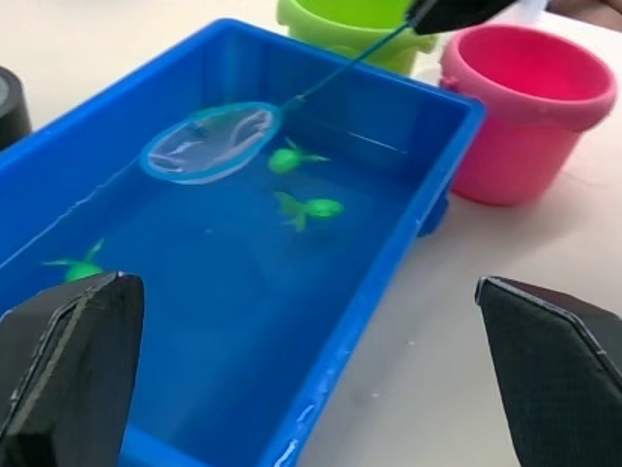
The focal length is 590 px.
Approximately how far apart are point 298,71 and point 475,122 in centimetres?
11.9

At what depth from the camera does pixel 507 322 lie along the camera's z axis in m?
0.090

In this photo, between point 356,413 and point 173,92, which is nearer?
point 356,413

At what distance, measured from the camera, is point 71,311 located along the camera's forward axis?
0.234 ft

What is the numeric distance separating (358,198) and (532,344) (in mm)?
281

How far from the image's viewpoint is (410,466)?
9.34 inches

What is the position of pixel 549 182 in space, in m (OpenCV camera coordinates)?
(0.153, -0.033, 0.386)

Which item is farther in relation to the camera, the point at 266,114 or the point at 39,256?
the point at 266,114

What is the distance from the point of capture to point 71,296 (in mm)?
76

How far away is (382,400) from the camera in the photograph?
25.7 centimetres

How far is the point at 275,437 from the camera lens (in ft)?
0.565

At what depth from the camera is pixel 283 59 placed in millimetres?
369

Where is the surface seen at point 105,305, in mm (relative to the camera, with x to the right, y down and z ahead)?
(-27, 9, 75)

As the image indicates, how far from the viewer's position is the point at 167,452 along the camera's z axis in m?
0.168

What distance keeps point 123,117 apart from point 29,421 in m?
0.276

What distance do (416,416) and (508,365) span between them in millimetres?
176

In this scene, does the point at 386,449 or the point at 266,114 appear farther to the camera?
the point at 266,114
